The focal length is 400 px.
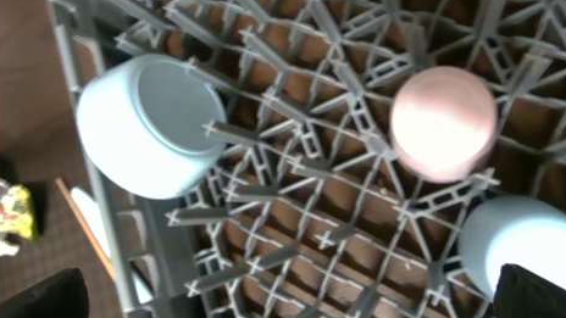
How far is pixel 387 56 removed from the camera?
331mm

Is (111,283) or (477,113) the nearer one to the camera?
(477,113)

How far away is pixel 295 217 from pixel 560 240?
0.674 feet

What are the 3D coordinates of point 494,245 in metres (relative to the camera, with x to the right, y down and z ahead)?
(0.113, 0.046, 0.206)

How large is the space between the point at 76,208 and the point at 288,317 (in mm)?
267

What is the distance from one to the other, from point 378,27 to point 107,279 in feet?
1.215

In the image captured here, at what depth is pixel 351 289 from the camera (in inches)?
13.09

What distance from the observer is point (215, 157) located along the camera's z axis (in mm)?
319

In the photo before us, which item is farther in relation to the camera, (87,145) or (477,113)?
(87,145)

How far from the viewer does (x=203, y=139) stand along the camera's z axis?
30.8 centimetres

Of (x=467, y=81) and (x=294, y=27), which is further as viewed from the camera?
(x=294, y=27)

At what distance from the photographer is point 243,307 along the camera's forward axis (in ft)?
1.194

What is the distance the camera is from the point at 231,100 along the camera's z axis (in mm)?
378

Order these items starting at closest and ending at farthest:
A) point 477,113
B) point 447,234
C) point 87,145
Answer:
point 477,113 < point 87,145 < point 447,234

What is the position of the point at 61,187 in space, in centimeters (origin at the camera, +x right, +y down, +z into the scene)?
(-25.2, 3.2, 45.7)

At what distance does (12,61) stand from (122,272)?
1.234 feet

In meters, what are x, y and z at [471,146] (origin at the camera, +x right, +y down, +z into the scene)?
(0.106, -0.007, 0.218)

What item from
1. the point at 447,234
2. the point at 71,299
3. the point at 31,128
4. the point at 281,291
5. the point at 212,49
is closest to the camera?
the point at 71,299

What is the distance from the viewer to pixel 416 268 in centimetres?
31.7

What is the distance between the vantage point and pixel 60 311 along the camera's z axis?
3.16 inches

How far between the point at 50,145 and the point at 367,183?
377mm

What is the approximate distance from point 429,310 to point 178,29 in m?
0.354

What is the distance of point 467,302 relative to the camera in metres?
0.303
